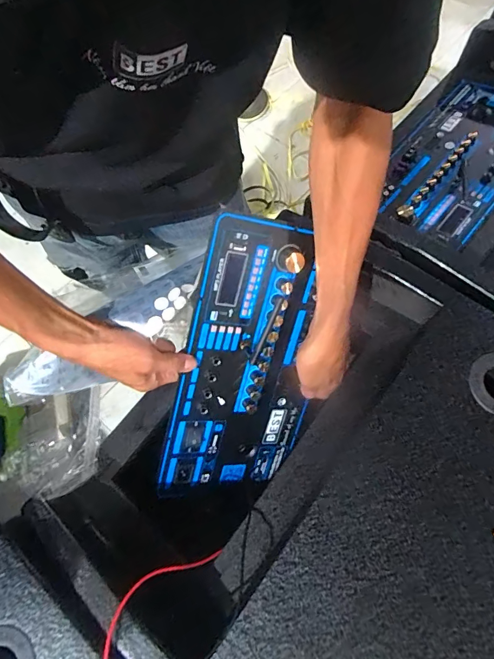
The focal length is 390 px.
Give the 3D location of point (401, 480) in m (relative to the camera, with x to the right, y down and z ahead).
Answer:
(0.152, 0.148, 0.397)

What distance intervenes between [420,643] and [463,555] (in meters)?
0.08

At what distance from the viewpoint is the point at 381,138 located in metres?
0.33

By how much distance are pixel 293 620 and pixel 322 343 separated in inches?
10.03

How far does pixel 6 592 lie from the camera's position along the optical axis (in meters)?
0.38

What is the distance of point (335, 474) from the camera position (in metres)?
0.41

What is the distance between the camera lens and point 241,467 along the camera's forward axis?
54.4cm

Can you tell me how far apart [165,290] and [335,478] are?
0.861 feet

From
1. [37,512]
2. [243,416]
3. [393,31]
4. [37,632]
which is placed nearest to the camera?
[393,31]

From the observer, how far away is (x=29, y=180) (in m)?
0.37

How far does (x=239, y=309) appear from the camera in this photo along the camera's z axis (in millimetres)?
443

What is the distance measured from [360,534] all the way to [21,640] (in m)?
0.32

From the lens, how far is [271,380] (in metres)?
0.50

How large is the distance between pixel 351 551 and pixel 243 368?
21.4 centimetres

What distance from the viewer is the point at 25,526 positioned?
0.41 m

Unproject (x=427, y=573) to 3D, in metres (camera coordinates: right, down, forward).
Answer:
(0.164, 0.221, 0.369)

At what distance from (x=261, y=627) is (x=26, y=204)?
0.49 m

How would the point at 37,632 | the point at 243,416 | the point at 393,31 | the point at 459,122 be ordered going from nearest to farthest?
1. the point at 393,31
2. the point at 37,632
3. the point at 243,416
4. the point at 459,122

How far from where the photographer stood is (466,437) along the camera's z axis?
0.41m

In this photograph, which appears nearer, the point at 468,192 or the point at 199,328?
the point at 199,328

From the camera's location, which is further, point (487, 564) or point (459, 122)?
point (459, 122)

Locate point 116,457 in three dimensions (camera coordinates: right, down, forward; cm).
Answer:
(-16.6, 16.2, 51.1)

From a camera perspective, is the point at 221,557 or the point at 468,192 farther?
the point at 468,192
